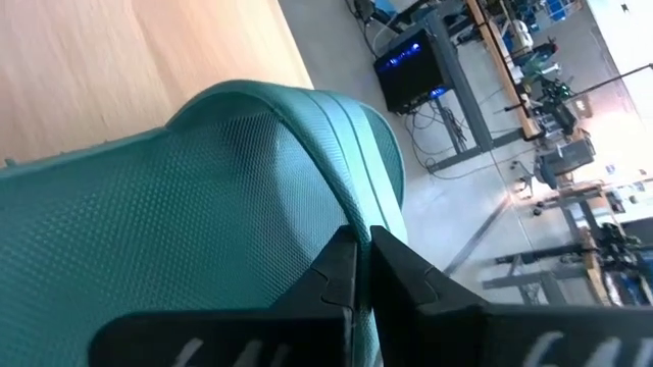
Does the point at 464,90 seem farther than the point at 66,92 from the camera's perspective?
Yes

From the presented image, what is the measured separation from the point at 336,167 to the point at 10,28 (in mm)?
128

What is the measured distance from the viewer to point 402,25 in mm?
3116

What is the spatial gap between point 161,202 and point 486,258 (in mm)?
3442

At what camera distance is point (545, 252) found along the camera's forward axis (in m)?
3.00

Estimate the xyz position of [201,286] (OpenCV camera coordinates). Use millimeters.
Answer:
(-53, 41, 131)

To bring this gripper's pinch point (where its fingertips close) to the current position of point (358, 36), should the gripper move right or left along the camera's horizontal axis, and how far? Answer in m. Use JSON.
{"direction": "right", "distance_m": 0.199}

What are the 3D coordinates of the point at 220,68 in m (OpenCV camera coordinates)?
(-0.061, -0.062, 0.178)

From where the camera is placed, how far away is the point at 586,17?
12.954ft

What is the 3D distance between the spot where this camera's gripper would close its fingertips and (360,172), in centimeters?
2.3

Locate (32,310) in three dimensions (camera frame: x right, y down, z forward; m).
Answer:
(-0.097, 0.041, 0.105)

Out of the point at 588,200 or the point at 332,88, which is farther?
the point at 588,200

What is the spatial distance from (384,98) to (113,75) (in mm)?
2735

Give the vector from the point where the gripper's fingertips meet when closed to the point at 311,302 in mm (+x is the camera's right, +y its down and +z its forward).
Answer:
(-14, 3, -50)

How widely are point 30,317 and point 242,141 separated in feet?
0.31

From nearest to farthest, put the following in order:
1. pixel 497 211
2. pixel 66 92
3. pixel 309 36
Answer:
pixel 66 92 → pixel 309 36 → pixel 497 211

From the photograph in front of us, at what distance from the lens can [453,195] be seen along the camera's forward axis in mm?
3015

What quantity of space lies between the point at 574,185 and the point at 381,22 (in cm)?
351.6

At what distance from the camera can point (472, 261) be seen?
114.41 inches

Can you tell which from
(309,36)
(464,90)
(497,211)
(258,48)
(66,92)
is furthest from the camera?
(497,211)

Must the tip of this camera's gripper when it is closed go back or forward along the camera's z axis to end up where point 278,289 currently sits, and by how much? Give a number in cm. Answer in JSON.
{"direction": "forward", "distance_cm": 3.2}

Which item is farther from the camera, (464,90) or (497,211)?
(497,211)

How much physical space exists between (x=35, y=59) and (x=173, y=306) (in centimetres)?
10.4

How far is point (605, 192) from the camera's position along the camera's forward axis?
421.6 centimetres

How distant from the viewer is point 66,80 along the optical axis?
125 mm

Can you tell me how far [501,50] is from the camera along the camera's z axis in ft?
7.97

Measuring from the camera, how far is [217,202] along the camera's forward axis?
143mm
